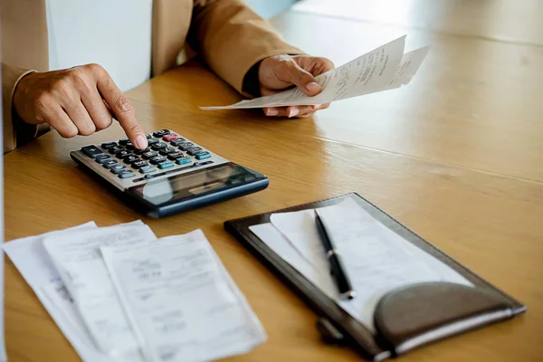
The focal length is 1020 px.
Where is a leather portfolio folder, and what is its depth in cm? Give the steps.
Pixel: (398, 304)
Endpoints: (224, 225), (520, 312)
Size in the image = √((520 − 224)² + (312 − 225)²) = 309 px
Actual size ≈ 26.1 cm
Distance from the camera = focal length × actual size / size in the image = 1020 × 26.1 / 309 = 86.2 cm
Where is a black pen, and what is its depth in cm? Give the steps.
Pixel: (335, 261)
Endpoints: (315, 210), (349, 299)
Size in the image = √((349 − 315)² + (299 − 210)²) = 95 px
Actual size ≈ 8.5 cm
Distance from the camera = focal length × actual size / size in the image = 1020 × 8.5 / 95 = 91.3 cm
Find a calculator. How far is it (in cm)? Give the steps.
Pixel: (167, 173)
Endpoints: (70, 155), (267, 185)
Size in the image = √((267 − 70)² + (185 − 155)²) = 199 px
Actual size ≈ 21.0 cm
Distance from the camera = focal length × actual size / size in the image = 1020 × 21.0 / 199 = 107.6 cm
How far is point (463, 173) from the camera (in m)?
1.168
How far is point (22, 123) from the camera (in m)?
1.184
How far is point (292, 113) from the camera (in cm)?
130.4
